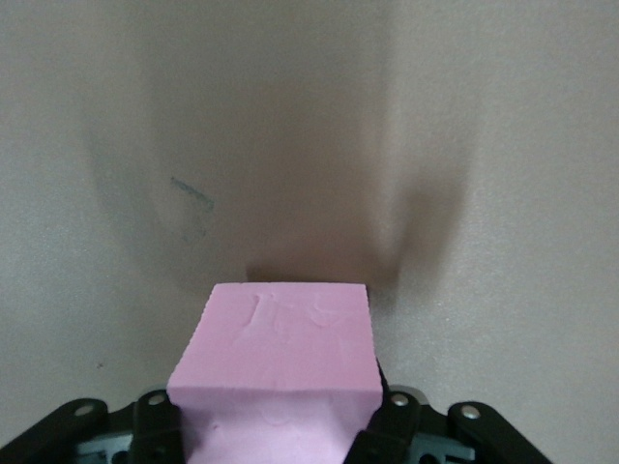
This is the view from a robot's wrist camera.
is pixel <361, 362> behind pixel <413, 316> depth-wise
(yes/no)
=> No
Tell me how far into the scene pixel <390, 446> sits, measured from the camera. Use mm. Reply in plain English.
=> It's 86 millimetres away.
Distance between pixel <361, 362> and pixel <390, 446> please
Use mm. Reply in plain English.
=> Estimated: 29 millimetres.
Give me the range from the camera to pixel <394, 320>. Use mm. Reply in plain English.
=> Around 159 millimetres.
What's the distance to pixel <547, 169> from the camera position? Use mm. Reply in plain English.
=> Approximately 126 millimetres.
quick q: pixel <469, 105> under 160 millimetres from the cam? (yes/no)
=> Yes
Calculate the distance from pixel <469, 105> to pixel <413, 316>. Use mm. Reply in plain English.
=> It comes to 84 millimetres.
